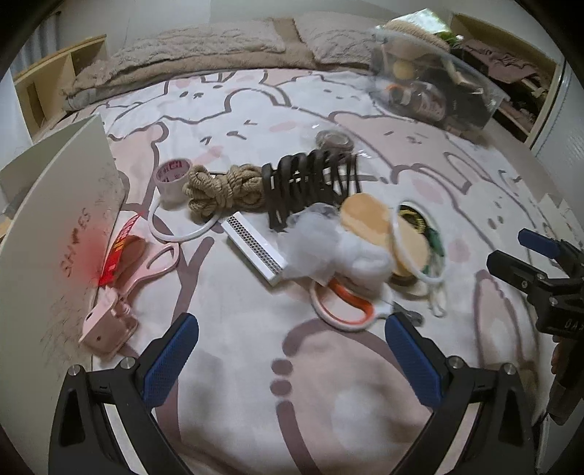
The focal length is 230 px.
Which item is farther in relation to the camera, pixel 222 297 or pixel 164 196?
pixel 164 196

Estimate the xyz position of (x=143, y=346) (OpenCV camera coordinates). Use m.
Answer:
(-0.112, 0.073, 0.134)

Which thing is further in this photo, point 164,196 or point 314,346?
point 164,196

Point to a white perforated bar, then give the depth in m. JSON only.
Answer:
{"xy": [253, 247], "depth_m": 0.167}

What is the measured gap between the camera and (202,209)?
19.2cm

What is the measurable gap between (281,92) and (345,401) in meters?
0.52

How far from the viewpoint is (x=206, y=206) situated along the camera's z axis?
0.625 ft

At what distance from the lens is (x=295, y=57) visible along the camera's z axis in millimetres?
547

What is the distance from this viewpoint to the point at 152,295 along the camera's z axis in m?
0.16

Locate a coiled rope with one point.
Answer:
(218,190)

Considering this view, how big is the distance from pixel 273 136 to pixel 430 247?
9.79 inches

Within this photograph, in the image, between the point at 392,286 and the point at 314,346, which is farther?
the point at 392,286

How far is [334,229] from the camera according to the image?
0.523 ft

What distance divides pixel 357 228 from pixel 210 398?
0.17 meters

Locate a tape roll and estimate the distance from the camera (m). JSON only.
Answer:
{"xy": [171, 178], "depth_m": 0.206}

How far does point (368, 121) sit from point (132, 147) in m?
0.43

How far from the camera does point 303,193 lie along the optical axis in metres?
0.19

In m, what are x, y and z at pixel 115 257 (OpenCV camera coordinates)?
(-0.140, 0.005, 0.141)

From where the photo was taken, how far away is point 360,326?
151 millimetres

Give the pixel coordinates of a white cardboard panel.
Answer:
(54,227)

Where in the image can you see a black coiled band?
(310, 182)

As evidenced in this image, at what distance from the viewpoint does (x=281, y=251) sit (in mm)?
166
